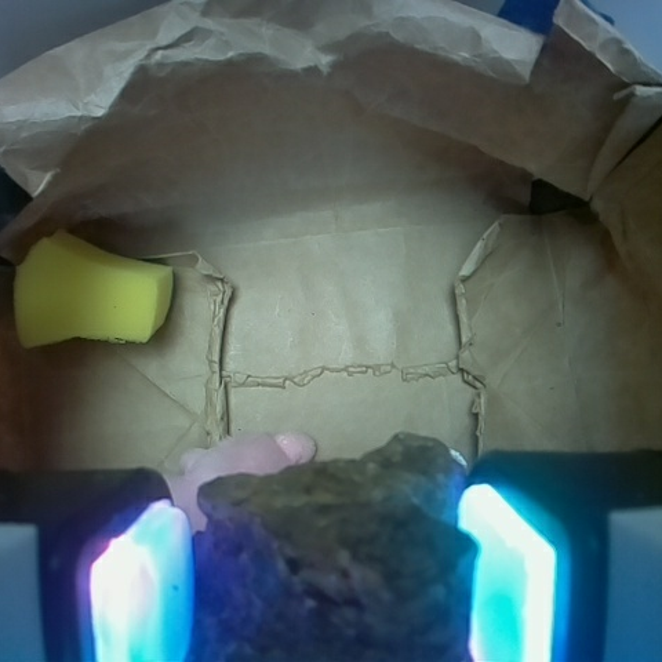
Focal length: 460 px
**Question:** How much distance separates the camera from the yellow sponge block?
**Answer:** 16.2cm

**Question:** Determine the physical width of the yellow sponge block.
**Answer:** 3.4cm

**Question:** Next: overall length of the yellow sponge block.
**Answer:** 5.7cm

